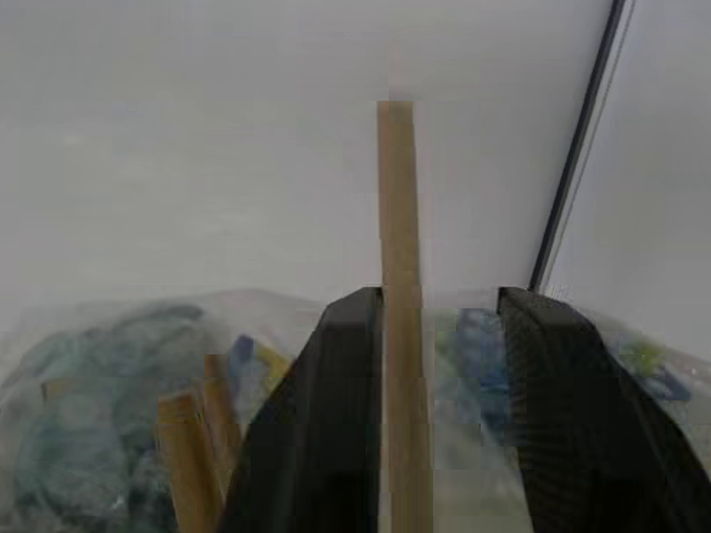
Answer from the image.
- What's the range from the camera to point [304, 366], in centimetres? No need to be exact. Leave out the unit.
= 7
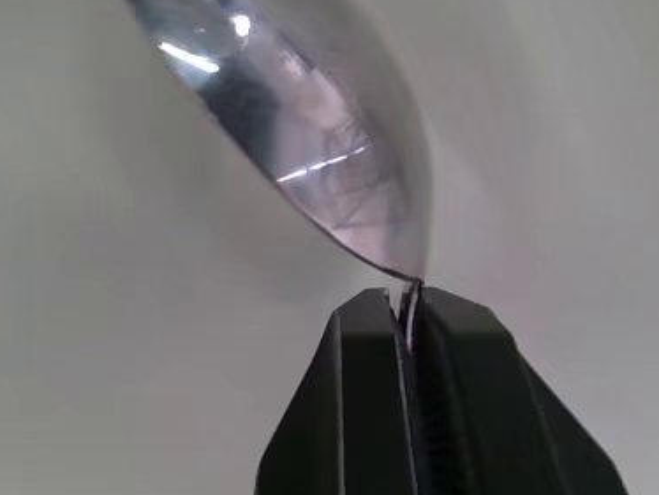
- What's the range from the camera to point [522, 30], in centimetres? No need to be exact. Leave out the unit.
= 11
